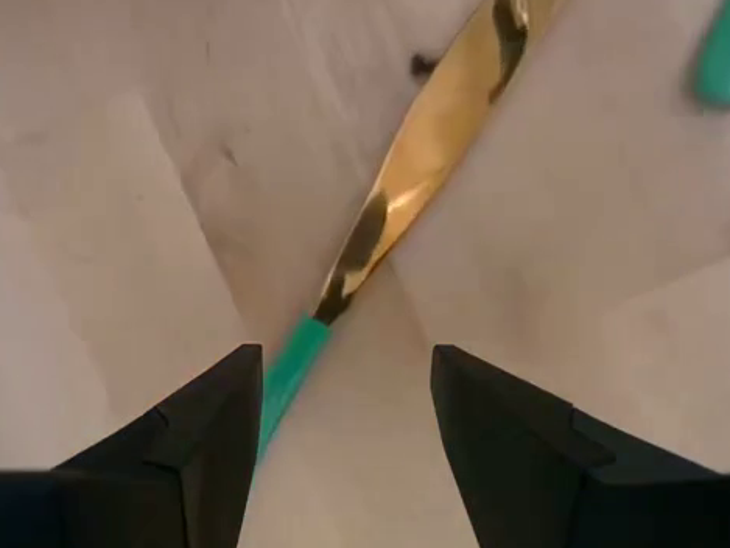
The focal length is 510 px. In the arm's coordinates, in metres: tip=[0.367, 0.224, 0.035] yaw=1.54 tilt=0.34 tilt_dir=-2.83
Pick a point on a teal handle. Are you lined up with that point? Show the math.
Teal handle: pixel (293, 358)
Spot straight below the gripper: (360, 339)
Offset right in the image ≈ -0.019 m
Offset up in the image ≈ -0.006 m
Image right, in the arm's axes = (cos(yaw), sin(yaw)) = (cos(1.54), sin(1.54)) = (0.031, 1.000)
Image up, in the arm's axes = (-sin(yaw), cos(yaw)) = (-1.000, 0.031)
Move = offset right × image right + offset up × image up = -0.019 × (0.031, 1.000) + (-0.006) × (-1.000, 0.031) = (0.005, -0.019) m
Goal = tip + move = (0.367, 0.224) + (0.005, -0.019) = (0.372, 0.205) m
Distance to move = √(0.005² + (-0.019)²) = 0.01965 m
Lined up (within 0.02 m)? 0.01965 < 0.02, so yes
